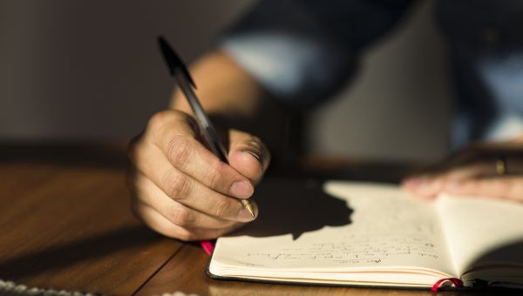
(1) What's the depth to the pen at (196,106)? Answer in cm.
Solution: The depth is 59.0 cm.
